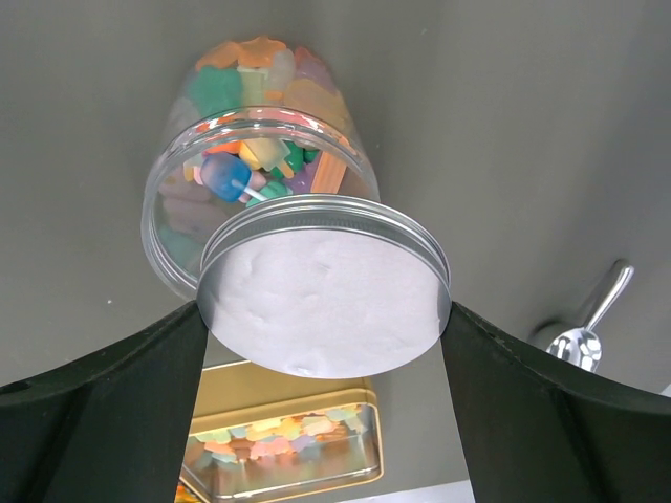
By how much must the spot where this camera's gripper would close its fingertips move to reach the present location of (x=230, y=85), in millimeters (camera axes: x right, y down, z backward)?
(-37, -86, -9)

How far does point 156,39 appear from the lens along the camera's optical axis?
0.590ft

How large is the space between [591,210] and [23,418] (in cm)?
33.1

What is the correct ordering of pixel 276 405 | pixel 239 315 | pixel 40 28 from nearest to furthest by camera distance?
pixel 239 315 → pixel 40 28 → pixel 276 405

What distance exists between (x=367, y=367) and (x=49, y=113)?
189mm

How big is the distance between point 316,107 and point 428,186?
4.54 inches

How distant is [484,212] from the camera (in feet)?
0.911

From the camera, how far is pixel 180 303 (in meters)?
0.292

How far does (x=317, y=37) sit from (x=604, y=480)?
19.2 cm

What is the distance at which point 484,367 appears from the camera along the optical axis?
106 mm

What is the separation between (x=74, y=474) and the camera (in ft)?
0.229

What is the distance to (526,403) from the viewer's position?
0.271 feet

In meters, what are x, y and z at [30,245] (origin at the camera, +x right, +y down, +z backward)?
(-0.181, -0.006, -0.241)

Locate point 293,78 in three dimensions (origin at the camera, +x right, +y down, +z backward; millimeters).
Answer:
(-17, -72, -166)

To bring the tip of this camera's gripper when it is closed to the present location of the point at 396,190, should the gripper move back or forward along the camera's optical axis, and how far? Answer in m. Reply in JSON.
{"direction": "forward", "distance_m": 0.106}

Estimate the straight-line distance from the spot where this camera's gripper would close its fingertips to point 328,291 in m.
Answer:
0.027

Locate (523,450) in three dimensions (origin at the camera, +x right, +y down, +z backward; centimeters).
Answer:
(3.9, 4.0, -8.4)

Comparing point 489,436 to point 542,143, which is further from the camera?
point 542,143

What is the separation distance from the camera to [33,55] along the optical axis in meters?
0.177

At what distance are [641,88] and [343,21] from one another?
0.582 ft

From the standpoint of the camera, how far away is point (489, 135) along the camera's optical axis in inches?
9.38

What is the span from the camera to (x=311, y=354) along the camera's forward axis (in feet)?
0.460

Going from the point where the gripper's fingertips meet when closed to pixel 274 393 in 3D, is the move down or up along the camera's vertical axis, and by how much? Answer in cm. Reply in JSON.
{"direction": "down", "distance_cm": 8.9}

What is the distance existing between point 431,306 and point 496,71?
0.151m

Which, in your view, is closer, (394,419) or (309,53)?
(309,53)

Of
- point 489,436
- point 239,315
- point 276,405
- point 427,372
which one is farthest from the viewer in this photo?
point 427,372

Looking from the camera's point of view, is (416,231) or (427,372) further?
(427,372)
